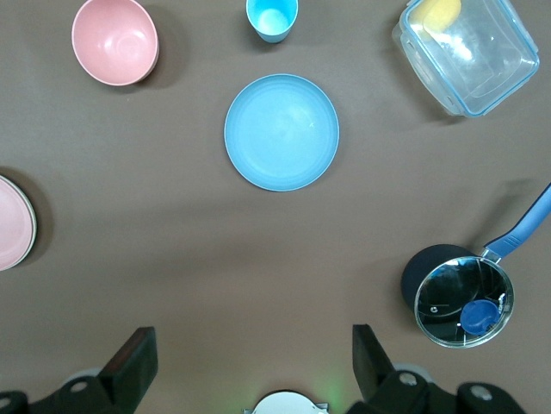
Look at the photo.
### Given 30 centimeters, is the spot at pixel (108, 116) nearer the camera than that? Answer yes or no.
no

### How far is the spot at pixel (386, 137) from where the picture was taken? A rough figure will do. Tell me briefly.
About 60 centimeters from the camera.

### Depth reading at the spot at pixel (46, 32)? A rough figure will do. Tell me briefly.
Depth: 57 centimeters.

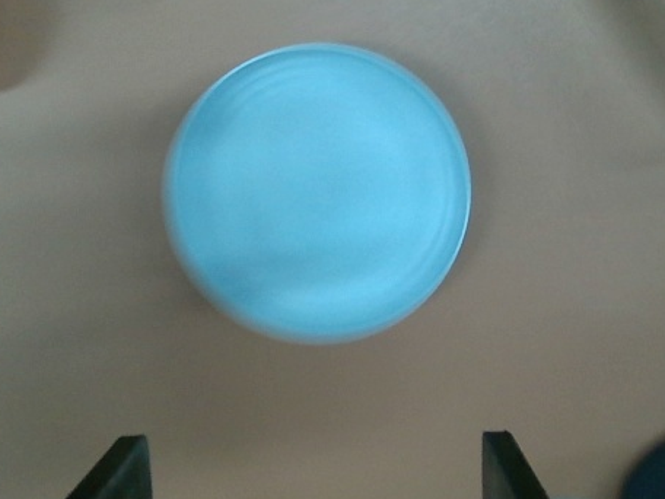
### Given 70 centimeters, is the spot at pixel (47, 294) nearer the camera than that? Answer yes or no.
yes

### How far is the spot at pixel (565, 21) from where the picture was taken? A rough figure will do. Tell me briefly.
About 35 centimeters from the camera.

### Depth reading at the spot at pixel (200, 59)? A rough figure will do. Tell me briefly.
Depth: 37 centimeters.

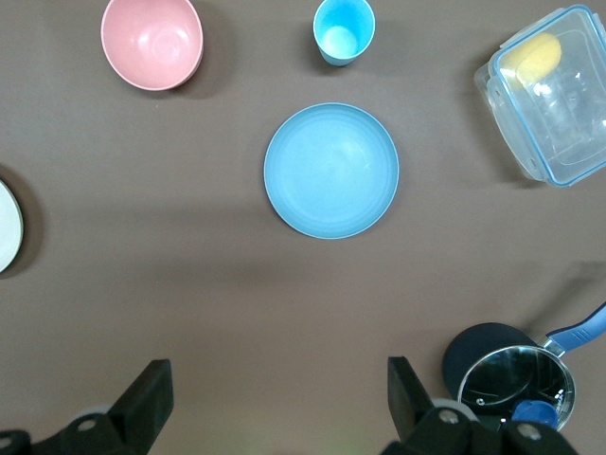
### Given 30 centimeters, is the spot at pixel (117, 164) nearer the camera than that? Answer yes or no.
no

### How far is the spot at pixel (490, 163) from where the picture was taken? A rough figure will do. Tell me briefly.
About 56 centimeters from the camera.

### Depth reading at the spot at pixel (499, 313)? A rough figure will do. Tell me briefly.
Depth: 60 centimeters.

